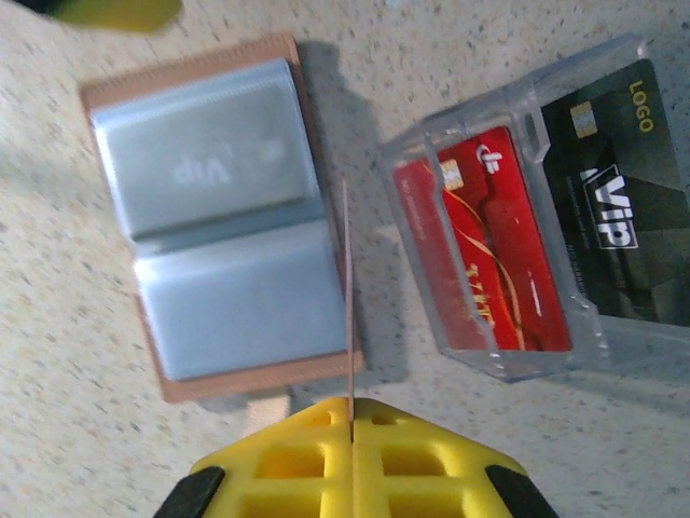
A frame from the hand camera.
From the camera's view, which side of the red credit card @ (497, 236), left or right, is farther from the gripper?

right

Would telling the robot to swing its gripper leftward in the camera frame send it away from it or toward it, with respect to the red credit card @ (497, 236)?

away from it

Scanning sideways across the image, starting from which edge, right or left, would the black credit card @ (619, 194) turn up later?

left

